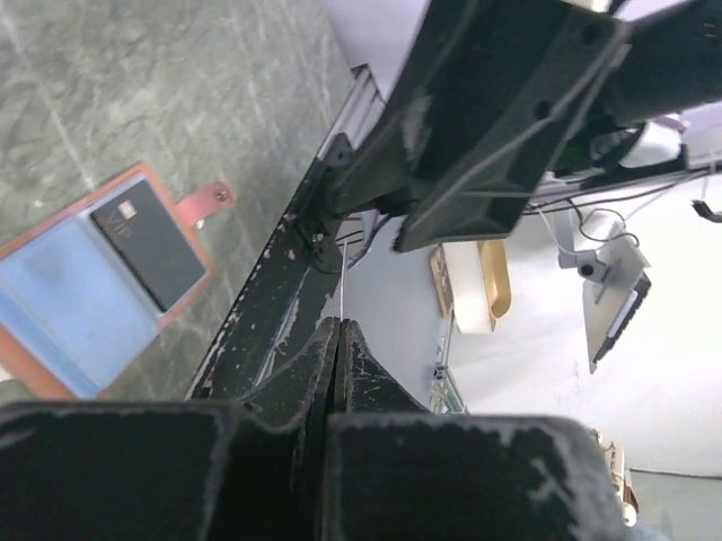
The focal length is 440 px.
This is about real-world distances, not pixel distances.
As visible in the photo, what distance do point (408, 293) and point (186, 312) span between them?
1.646 feet

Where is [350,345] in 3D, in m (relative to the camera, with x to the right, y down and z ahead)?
(-0.002, 0.018, 0.114)

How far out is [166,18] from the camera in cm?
36.7

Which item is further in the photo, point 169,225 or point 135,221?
point 169,225

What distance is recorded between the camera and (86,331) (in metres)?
0.268

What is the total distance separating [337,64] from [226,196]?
35.1 centimetres

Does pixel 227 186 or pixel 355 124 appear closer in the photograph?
pixel 227 186

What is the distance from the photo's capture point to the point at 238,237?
41.6 centimetres

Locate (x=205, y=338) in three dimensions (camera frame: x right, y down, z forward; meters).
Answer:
(-0.128, 0.054, 0.367)

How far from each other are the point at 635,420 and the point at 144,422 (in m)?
2.163

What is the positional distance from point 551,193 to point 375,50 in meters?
0.384

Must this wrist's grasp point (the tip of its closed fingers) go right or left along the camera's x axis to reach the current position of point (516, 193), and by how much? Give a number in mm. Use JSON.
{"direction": "right", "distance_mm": 73}

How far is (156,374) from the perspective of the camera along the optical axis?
0.321 metres

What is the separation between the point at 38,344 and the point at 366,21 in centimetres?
64.1

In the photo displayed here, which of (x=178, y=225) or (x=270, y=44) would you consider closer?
(x=178, y=225)

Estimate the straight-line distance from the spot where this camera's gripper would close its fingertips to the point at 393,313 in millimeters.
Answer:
581

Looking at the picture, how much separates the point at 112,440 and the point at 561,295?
132.3 centimetres

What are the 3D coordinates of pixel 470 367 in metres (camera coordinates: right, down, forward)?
(0.401, 0.341, 1.594)

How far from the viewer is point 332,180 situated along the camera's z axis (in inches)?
21.88

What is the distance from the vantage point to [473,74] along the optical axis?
210mm

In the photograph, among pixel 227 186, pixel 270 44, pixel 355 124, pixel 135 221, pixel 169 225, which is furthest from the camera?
pixel 355 124

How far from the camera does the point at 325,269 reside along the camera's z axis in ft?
1.743

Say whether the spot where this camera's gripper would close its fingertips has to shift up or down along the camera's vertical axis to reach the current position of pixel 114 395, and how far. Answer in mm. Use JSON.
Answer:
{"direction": "down", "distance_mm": 62}

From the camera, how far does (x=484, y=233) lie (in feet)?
0.710

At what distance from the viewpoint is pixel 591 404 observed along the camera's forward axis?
1699mm

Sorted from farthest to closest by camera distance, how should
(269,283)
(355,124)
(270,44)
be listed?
(355,124)
(270,44)
(269,283)

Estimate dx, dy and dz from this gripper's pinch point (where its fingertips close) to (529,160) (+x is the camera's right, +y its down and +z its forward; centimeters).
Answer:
(7.7, -7.1, 5.4)
